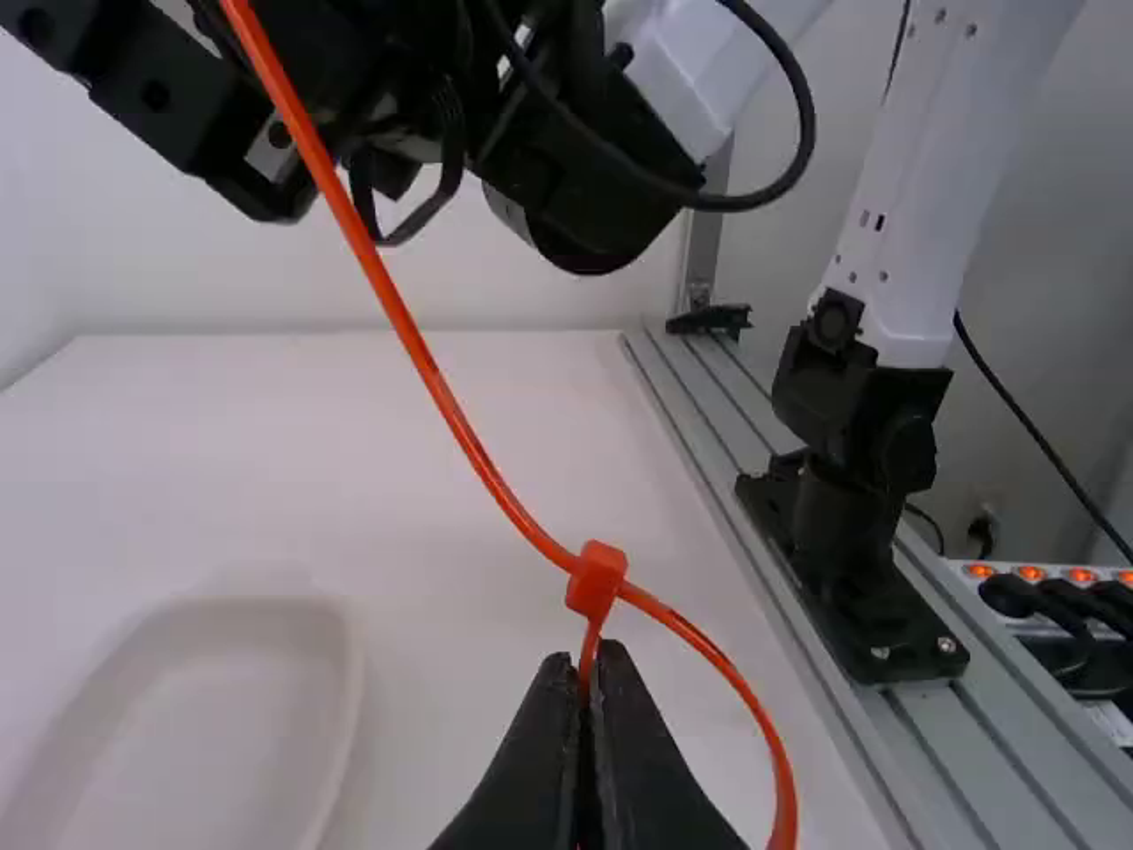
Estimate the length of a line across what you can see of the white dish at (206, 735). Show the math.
Actual size: about 14.4 cm
Edges: (59, 714), (358, 714)
Size in the image = 358 - 59 = 299 px
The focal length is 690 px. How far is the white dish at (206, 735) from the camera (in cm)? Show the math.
Distance = focal length * actual size / size in the image = 690 * 14.4 / 299 = 33.2 cm
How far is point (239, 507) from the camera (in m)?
0.542
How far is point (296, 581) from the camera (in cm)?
47.1
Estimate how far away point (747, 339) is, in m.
0.964
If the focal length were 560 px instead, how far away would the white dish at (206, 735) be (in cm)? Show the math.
Distance = focal length * actual size / size in the image = 560 * 14.4 / 299 = 27.0 cm
